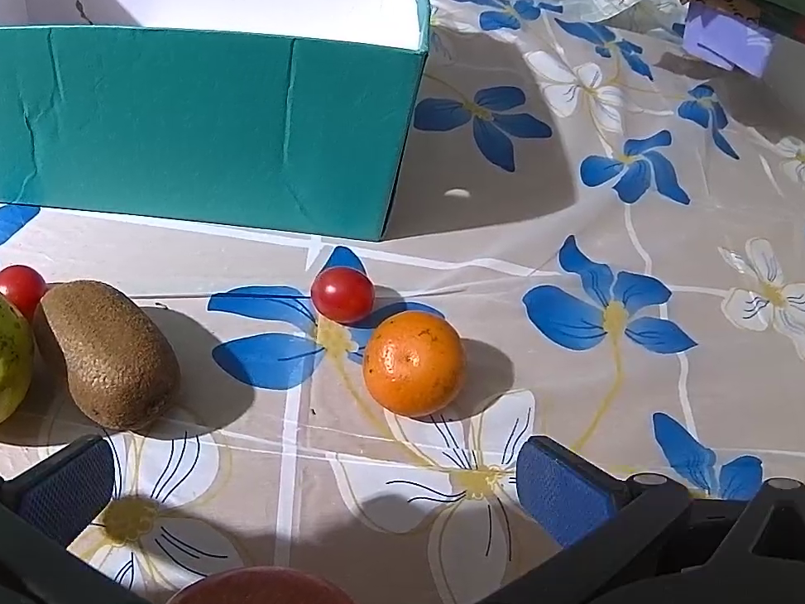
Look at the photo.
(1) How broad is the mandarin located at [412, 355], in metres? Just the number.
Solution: 0.040
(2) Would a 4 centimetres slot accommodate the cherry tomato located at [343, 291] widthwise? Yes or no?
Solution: yes
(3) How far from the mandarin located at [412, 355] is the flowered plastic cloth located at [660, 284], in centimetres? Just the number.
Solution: 18.8
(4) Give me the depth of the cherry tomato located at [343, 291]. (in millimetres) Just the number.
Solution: 270
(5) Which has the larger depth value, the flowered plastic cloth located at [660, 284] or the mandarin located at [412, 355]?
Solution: flowered plastic cloth
